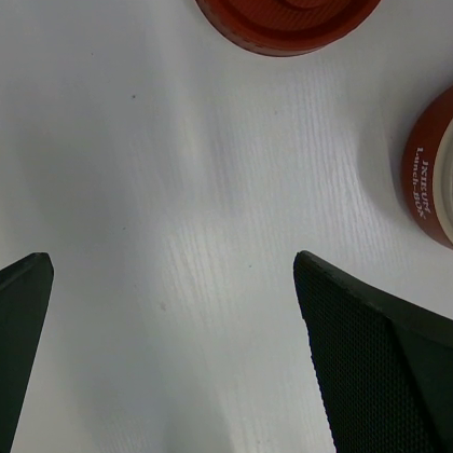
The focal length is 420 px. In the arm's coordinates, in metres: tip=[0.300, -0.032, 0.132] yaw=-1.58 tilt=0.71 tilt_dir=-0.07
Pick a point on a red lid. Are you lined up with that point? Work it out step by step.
Red lid: pixel (279, 2)
Where the gripper would land if lowered vertically: (162, 210)
Error right in the picture ≈ 0.066 m
Error up in the picture ≈ 0.118 m
Picture right, in the arm's axes = (cos(yaw), sin(yaw)) = (cos(-1.58), sin(-1.58)) = (-0.009, -1.000)
Picture up, in the arm's axes = (-sin(yaw), cos(yaw)) = (1.000, -0.009)
Move = error right × picture right + error up × picture up = 0.066 × (-0.009, -1.000) + 0.118 × (1.000, -0.009) = (0.117, -0.067) m
Target = tip + move = (0.300, -0.032) + (0.117, -0.067) = (0.417, -0.099) m
Length of the move = √(0.117² + (-0.067)²) = 0.135 m
Lined up (within 0.02 m)? 0.135 ≥ 0.02, so no
